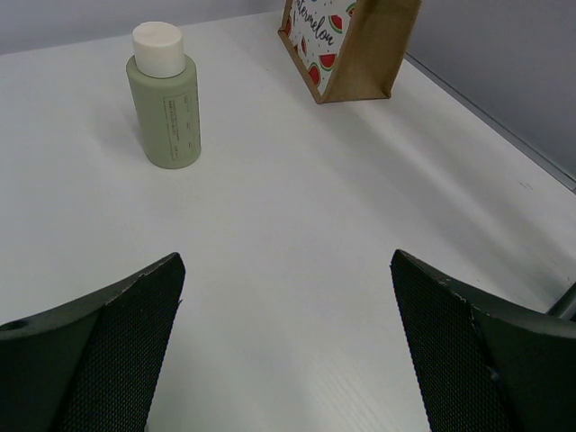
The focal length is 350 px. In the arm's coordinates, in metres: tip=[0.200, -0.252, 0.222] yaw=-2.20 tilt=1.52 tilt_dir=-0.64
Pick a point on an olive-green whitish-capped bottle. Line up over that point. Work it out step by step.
Olive-green whitish-capped bottle: pixel (160, 72)
Going straight down, the gripper lands at: (251, 374)
Offset right in the picture ≈ -0.109 m
Offset up in the picture ≈ 0.229 m
Picture right, in the arm's axes = (cos(yaw), sin(yaw)) = (cos(-2.20), sin(-2.20)) = (-0.589, -0.808)
Picture up, in the arm's axes = (-sin(yaw), cos(yaw)) = (0.808, -0.589)
Move = offset right × picture right + offset up × picture up = -0.109 × (-0.589, -0.808) + 0.229 × (0.808, -0.589) = (0.249, -0.047) m
Target = tip + move = (0.200, -0.252) + (0.249, -0.047) = (0.449, -0.299) m
Length of the move = √(0.249² + (-0.047)²) = 0.253 m
Lined up before moving (within 0.02 m)? 0.253 ≥ 0.02, so no
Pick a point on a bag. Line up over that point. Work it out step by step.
Bag: pixel (346, 45)
Going straight down, the gripper lands at: (251, 374)
Offset right in the picture ≈ 0.099 m
Offset up in the picture ≈ 0.404 m
Picture right, in the arm's axes = (cos(yaw), sin(yaw)) = (cos(-2.20), sin(-2.20)) = (-0.589, -0.808)
Picture up, in the arm's axes = (-sin(yaw), cos(yaw)) = (0.808, -0.589)
Move = offset right × picture right + offset up × picture up = 0.099 × (-0.589, -0.808) + 0.404 × (0.808, -0.589) = (0.268, -0.318) m
Target = tip + move = (0.200, -0.252) + (0.268, -0.318) = (0.468, -0.570) m
Length of the move = √(0.268² + (-0.318)²) = 0.416 m
Lined up before moving (within 0.02 m)? 0.416 ≥ 0.02, so no
